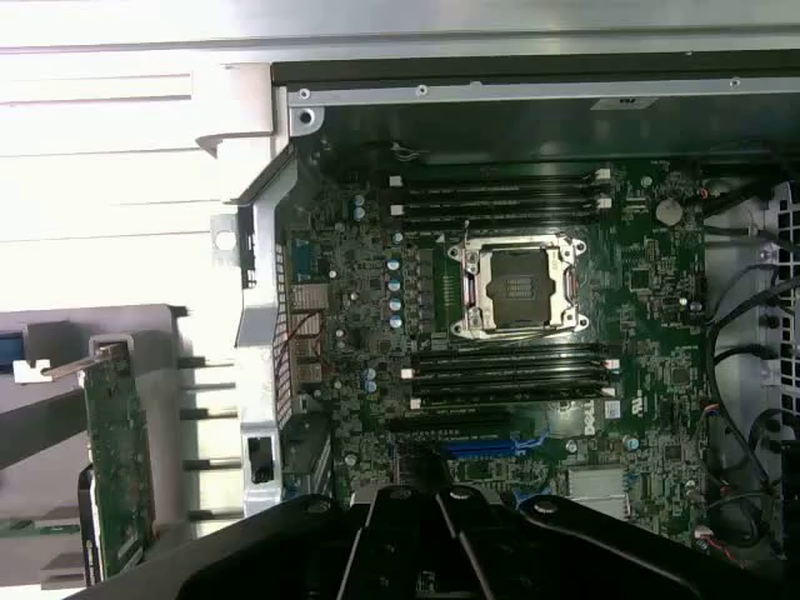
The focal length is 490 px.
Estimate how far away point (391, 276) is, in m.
0.358
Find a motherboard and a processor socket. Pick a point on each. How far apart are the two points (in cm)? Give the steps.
Motherboard: pixel (498, 319), depth ≈ 36.0 cm
Processor socket: pixel (518, 278), depth ≈ 36.0 cm
Offset in the image plane ≈ 3.4 cm
Depth offset = 36.0 - 36.0 = 0.0 cm
Total distance = √(offset in the image plane² + depth offset²) = √(3.4² + 0.0²) = 3.4 cm
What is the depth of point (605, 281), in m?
0.365
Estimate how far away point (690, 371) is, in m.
0.370
